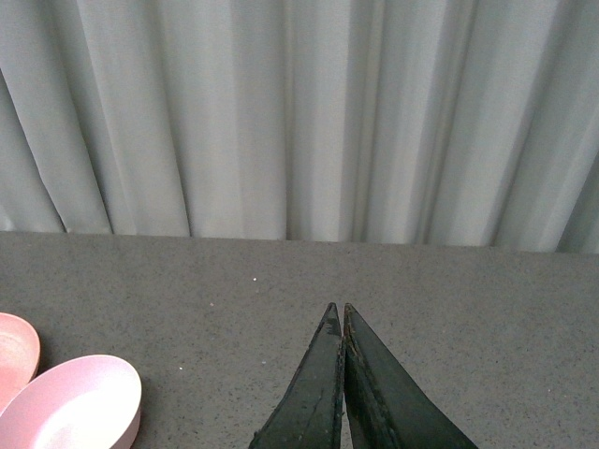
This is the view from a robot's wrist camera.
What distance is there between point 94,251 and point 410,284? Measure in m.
I get 0.52m.
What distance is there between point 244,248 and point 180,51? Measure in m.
I get 0.31m.
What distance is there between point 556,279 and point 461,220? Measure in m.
I get 0.17m.
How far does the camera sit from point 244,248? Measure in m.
About 0.64m.
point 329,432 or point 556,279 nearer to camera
It's point 329,432.
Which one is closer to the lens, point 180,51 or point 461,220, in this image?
Point 180,51 is closer to the camera.
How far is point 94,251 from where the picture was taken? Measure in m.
It's about 0.63m away.
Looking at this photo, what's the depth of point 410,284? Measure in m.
It's 0.56m away.
